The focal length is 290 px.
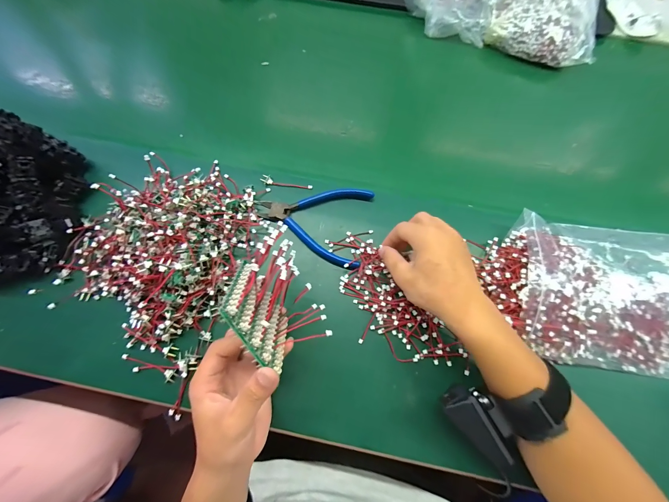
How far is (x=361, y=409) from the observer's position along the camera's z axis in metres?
0.303

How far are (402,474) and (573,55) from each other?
2.270 feet

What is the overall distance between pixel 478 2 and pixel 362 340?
57.9cm

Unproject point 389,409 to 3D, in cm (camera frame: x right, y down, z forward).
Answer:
(5.8, 16.8, 30.4)

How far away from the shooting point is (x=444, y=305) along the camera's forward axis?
0.257 m

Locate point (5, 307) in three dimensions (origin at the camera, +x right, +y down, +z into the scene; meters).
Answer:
(-0.409, 0.071, 0.357)

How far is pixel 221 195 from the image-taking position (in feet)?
1.218

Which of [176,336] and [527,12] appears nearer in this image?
[176,336]

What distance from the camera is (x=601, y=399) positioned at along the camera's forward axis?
0.359 meters

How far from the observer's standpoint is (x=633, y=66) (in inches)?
21.73

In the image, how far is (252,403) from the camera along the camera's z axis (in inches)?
8.87

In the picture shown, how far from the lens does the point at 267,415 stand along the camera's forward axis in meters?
0.285

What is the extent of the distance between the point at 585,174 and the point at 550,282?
0.890 m

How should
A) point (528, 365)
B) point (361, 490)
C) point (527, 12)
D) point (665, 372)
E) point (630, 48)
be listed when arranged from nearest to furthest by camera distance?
point (528, 365) → point (665, 372) → point (361, 490) → point (527, 12) → point (630, 48)

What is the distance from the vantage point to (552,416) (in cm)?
22.1

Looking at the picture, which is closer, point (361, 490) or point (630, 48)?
point (361, 490)

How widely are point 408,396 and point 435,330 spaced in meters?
0.075

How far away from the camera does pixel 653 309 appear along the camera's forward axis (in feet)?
1.046

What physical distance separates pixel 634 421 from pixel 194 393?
1.574ft

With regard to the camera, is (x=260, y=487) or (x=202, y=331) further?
(x=260, y=487)

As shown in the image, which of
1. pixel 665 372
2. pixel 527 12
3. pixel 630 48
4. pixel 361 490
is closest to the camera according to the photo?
pixel 665 372

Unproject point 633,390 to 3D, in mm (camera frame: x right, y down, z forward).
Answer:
(351, 163, 336)

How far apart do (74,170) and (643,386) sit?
0.735m
